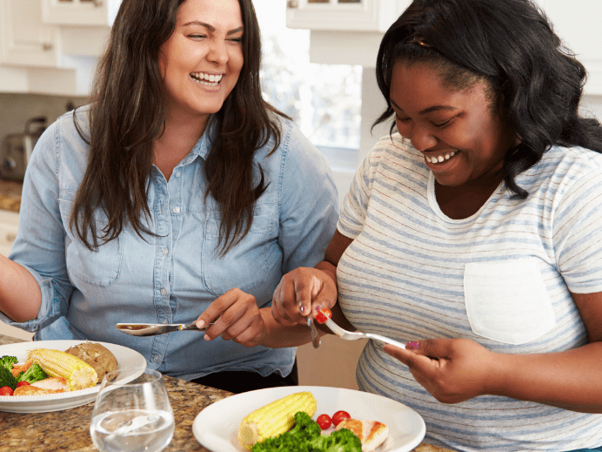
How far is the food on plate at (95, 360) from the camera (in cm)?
112.6
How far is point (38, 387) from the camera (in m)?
1.015
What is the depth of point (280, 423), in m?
0.909
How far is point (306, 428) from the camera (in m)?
0.901
